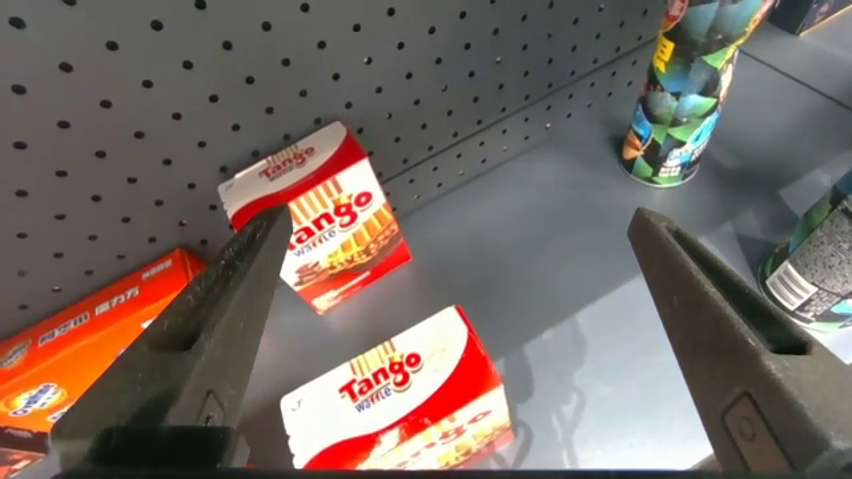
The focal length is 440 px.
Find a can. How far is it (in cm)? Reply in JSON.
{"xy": [706, 28], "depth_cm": 26.7}
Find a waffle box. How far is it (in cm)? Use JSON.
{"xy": [348, 246], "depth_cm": 34.7}
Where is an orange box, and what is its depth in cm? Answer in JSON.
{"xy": [57, 354], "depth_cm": 30.5}
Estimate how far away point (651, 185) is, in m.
0.388
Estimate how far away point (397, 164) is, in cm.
38.5
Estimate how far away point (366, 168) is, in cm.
30.1
